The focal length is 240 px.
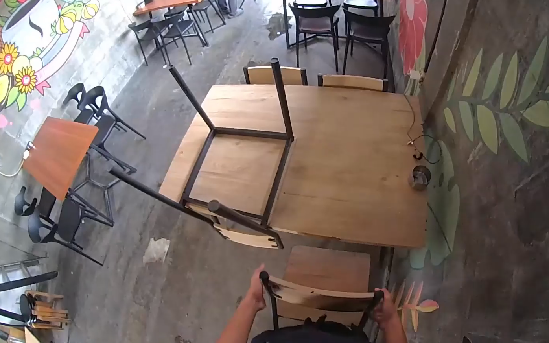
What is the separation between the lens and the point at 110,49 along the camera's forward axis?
2469mm

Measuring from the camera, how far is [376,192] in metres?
0.81

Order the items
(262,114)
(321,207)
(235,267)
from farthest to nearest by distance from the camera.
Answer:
(235,267)
(262,114)
(321,207)

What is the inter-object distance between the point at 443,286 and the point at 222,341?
699 mm

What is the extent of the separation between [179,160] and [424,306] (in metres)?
1.22

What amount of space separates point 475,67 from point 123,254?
2.51 meters

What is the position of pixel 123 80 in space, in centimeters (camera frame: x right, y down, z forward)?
(-226.7, -132.1, 290.7)

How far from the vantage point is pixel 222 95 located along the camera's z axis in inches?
47.51

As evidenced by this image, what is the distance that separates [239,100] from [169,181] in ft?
1.69

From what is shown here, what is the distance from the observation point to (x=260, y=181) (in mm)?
911

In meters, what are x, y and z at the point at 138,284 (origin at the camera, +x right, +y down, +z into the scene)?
(-1.085, 0.918, 1.562)

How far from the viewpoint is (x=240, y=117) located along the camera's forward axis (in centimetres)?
106.9

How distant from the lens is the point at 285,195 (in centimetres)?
88.0

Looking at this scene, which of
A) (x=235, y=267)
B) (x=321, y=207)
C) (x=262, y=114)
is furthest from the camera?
(x=235, y=267)

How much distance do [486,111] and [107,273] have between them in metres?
2.58

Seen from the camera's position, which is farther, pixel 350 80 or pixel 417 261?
pixel 350 80

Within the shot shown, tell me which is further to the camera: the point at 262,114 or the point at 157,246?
the point at 157,246

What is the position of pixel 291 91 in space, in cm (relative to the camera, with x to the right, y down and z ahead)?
(8.2, -38.0, 111.3)

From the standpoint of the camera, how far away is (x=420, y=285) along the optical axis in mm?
803

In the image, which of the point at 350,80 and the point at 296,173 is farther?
the point at 350,80

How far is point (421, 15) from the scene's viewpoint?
102.2cm

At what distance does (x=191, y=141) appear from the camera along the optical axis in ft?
3.56

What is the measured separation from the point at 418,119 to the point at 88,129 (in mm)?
2189
